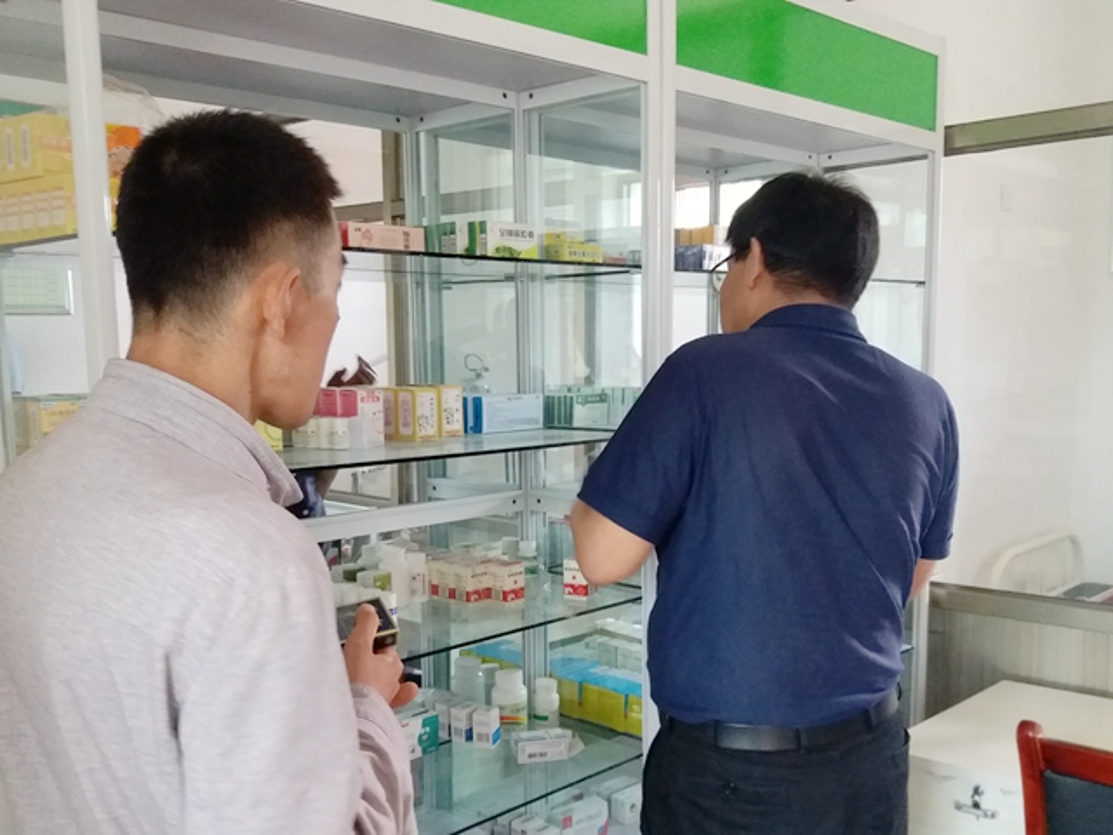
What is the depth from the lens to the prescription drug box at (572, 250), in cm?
170.2
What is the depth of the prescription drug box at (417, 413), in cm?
167.7
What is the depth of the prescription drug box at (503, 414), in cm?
184.1
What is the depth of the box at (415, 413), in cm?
167.7
